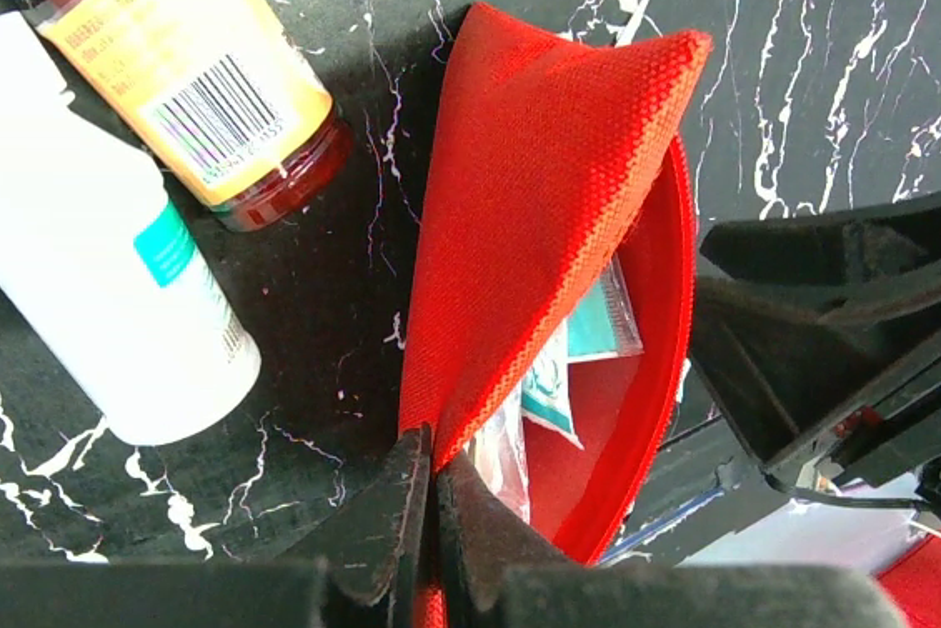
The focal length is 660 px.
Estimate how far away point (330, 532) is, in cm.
8.9
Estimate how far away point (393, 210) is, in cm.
22.3
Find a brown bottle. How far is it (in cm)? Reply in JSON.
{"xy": [177, 40], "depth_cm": 13.3}
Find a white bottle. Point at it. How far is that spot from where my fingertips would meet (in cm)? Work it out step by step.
Where the fingertips would meet: at (433, 446), depth ≈ 14.9 cm
White bottle: at (74, 225), depth ≈ 13.9 cm
Forward = object depth − fingertip depth = 13.9 − 14.9 = -1.0 cm
Right of the fingertips ≈ -7.7 cm
Down from the fingertips ≈ -4.8 cm
Straight-line distance = √(forward² + right² + down²) = √((-1.0)² + (-7.7)² + (-4.8)²) = 9.1 cm
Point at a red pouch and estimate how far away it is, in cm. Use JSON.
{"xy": [558, 165], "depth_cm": 11.5}
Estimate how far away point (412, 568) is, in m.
0.078
